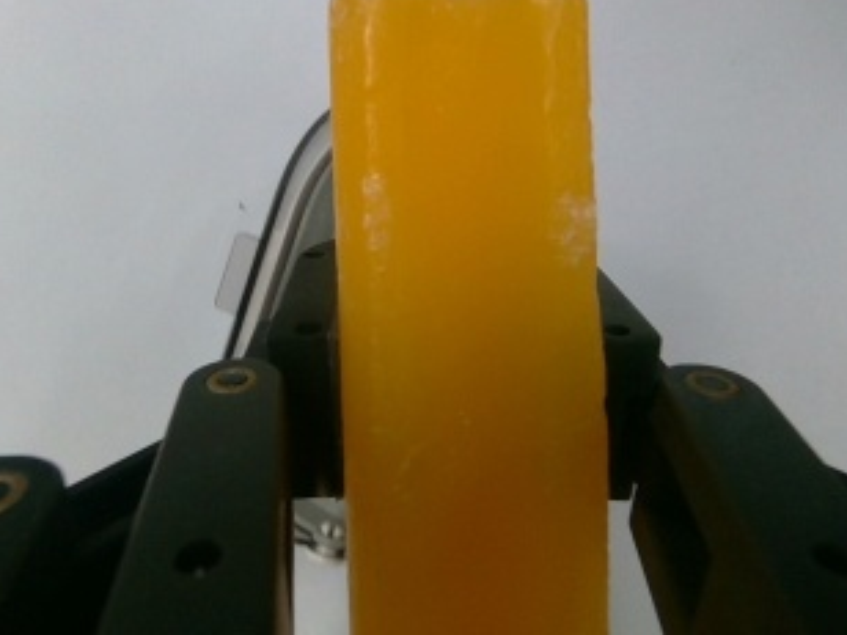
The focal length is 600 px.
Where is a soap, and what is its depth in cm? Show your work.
Location: (468, 317)
Endpoints: (338, 310), (594, 300)
Size in pixels = √((594 − 338)² + (310 − 300)²) = 256 px
Real size ≈ 3.3 cm
Depth = focal length × real size / size in pixels = 600 × 3.3 / 256 = 7.7 cm
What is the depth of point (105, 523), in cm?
6.9
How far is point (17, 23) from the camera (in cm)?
23.4
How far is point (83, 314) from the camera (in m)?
0.217
